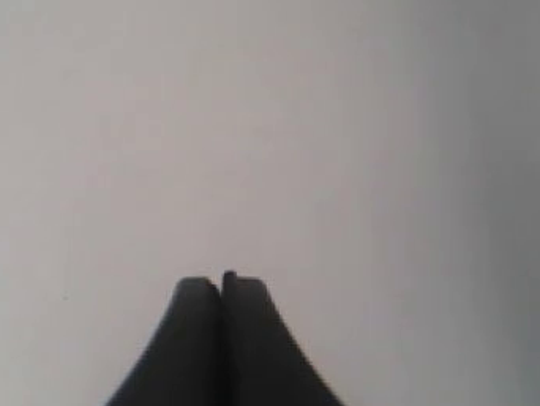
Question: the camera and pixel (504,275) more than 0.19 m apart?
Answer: Yes

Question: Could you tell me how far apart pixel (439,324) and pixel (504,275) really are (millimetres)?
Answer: 36 mm

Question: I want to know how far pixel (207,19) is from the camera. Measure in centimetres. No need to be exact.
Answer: 34 cm

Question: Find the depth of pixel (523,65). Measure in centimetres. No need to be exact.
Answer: 36 cm

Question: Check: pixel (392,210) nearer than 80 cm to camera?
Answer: Yes

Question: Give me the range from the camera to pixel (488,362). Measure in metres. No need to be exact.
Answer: 0.35 m

